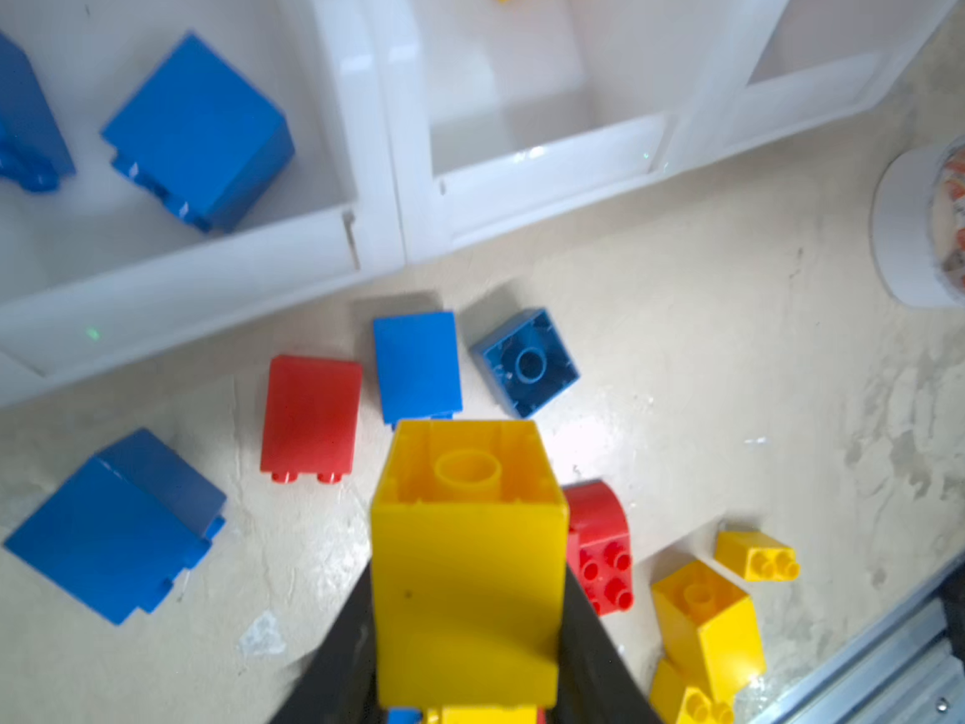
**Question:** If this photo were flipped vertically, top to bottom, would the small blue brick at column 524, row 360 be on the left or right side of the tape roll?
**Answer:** left

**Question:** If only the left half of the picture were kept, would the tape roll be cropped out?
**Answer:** yes

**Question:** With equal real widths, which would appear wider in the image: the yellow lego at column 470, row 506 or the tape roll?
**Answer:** the yellow lego

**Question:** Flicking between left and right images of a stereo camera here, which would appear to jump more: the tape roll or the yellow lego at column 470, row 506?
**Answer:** the yellow lego

